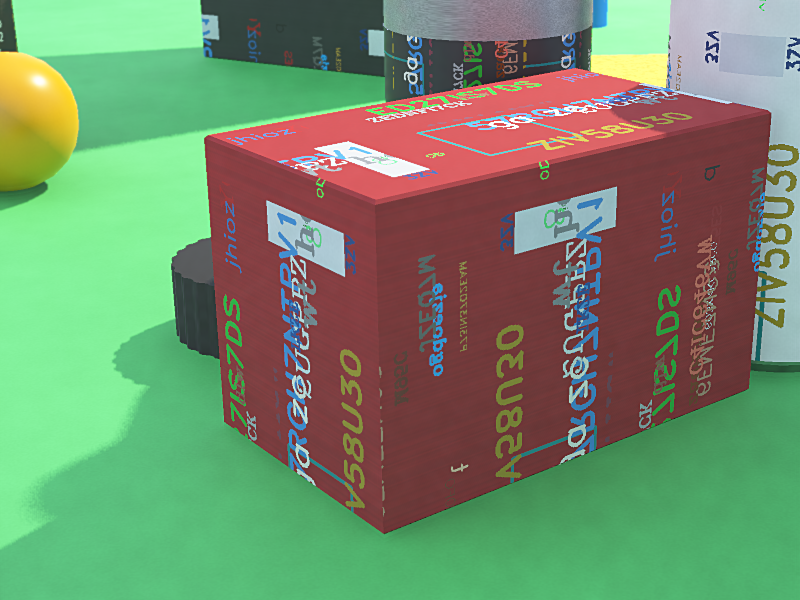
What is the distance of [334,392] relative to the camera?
0.310 metres

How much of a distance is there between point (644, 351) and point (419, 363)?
0.241 feet

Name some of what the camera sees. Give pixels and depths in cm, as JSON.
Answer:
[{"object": "box", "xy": [482, 280], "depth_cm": 30.2}]

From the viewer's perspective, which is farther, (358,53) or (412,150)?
(358,53)

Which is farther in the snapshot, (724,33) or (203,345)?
(203,345)

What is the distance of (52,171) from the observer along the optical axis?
56.6cm

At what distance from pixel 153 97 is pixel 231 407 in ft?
1.372

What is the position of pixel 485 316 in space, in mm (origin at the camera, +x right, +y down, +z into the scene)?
(19, 4, 306)

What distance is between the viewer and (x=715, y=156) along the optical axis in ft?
1.110

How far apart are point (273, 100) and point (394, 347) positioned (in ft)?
1.493

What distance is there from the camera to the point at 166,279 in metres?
0.468

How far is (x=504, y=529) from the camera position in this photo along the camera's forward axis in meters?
0.309

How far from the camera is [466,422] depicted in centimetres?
31.2

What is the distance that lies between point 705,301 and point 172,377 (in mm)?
152

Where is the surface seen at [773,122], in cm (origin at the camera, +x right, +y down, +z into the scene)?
(9.9, -4.7, 35.8)

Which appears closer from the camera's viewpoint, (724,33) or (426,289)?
(426,289)

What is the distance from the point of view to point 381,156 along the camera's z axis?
311 mm

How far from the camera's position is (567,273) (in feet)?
1.044
